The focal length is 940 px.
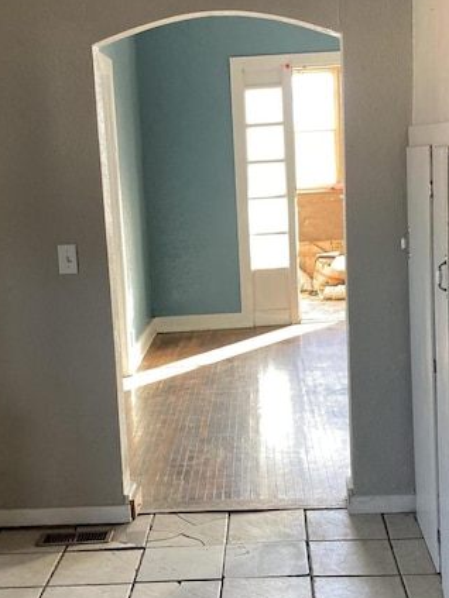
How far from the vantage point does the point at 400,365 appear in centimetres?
373

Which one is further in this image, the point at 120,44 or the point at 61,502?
the point at 120,44

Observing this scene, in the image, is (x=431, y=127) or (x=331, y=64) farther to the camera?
(x=331, y=64)

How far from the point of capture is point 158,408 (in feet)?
17.8

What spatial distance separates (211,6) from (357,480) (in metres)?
1.95

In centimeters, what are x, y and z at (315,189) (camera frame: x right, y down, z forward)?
(94, -113, 969)

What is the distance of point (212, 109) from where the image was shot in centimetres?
739

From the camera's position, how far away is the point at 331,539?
11.7 ft

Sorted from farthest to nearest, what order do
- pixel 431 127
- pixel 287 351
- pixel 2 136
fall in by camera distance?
1. pixel 287 351
2. pixel 2 136
3. pixel 431 127

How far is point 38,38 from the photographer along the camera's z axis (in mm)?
3592

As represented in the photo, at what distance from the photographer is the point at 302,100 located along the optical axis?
385 inches

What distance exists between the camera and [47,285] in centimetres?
374

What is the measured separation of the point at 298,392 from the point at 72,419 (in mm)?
2064

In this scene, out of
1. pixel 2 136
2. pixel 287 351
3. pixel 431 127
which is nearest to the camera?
pixel 431 127

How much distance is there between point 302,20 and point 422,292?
1143 mm

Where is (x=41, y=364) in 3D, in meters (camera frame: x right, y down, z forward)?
(-0.74, 0.27, 3.78)

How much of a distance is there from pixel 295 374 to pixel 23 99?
297cm

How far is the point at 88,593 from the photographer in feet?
10.6

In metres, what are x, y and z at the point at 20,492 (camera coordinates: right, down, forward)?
(-0.84, 0.80, 3.86)

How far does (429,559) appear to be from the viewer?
10.9ft

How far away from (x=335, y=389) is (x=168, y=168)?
268 cm

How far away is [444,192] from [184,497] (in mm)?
1955
